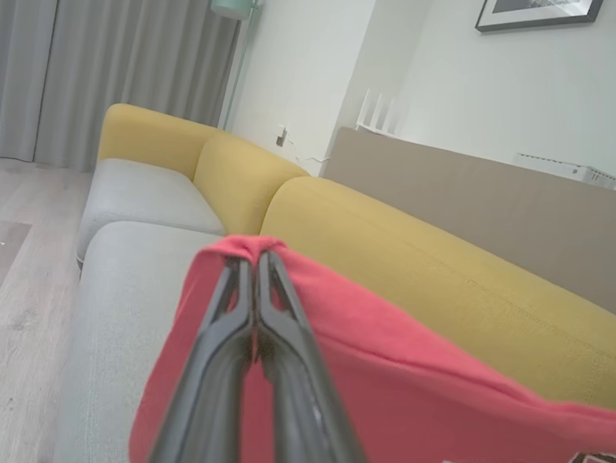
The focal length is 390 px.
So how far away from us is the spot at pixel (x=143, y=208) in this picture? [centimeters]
About 145 centimeters.

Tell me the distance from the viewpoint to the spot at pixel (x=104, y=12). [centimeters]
Roughly 273 centimeters.

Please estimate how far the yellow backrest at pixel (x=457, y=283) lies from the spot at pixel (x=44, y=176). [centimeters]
286 centimeters or so.

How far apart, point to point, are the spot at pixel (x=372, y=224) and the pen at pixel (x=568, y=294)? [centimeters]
This photo doesn't show any pen.

